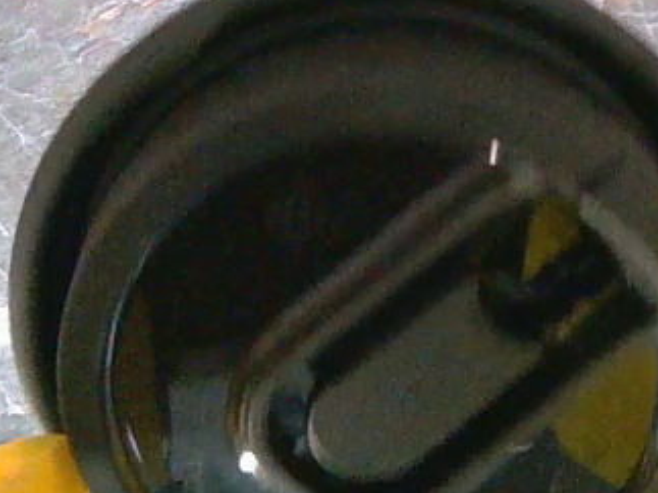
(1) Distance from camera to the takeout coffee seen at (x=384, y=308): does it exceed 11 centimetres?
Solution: No
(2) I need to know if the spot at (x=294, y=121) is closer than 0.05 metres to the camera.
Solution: No
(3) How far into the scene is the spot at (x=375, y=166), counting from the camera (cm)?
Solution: 7.8
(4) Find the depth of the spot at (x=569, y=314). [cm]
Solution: 8.2
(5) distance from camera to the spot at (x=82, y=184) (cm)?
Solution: 9.1
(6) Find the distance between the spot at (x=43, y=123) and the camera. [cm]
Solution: 20.0
